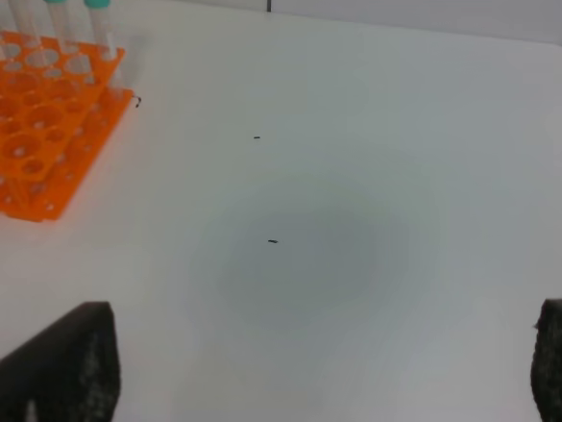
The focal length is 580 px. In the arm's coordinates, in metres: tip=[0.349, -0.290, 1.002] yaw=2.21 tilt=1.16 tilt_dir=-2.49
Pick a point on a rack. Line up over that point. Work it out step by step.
Rack: at (43, 144)
Going straight down, the gripper lands: below the image
Error right in the image: about -0.197 m
Error up in the image: about 0.280 m
Image right, in the arm's axes = (cos(yaw), sin(yaw)) = (cos(2.21), sin(2.21)) = (-0.597, 0.803)
Image up, in the arm's axes = (-sin(yaw), cos(yaw)) = (-0.803, -0.597)
Move = error right * image right + error up * image up = -0.197 * (-0.597, 0.803) + 0.280 * (-0.803, -0.597) = (-0.107, -0.325) m
Goal = tip + move = (0.349, -0.290) + (-0.107, -0.325) = (0.242, -0.615) m
Distance to move = sqrt((-0.107)^2 + (-0.325)^2) = 0.342 m
Lined up to begin with (within 0.02 m)? 0.342 >= 0.02, so no
